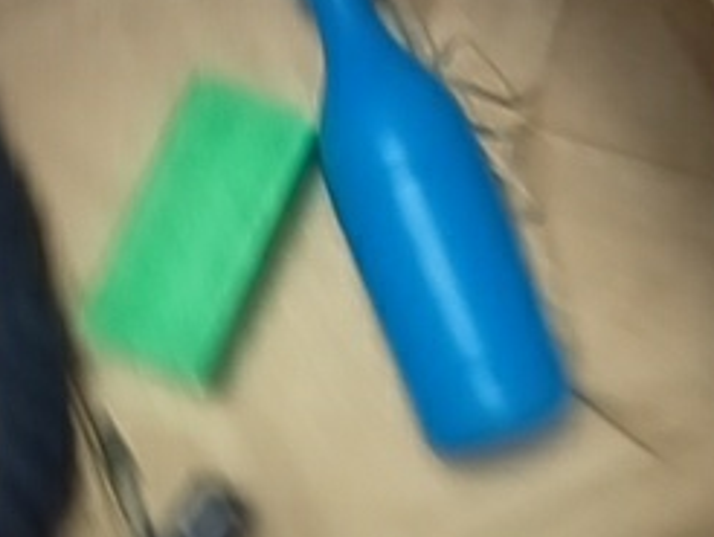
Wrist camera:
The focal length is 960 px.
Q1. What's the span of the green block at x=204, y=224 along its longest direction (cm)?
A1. 6.1cm

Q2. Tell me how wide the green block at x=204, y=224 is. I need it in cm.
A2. 3.0cm

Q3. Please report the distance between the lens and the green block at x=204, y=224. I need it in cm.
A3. 20.1cm

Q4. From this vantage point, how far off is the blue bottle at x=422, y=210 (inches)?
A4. 7.5in

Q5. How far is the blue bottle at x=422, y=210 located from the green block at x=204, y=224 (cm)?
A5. 4.7cm

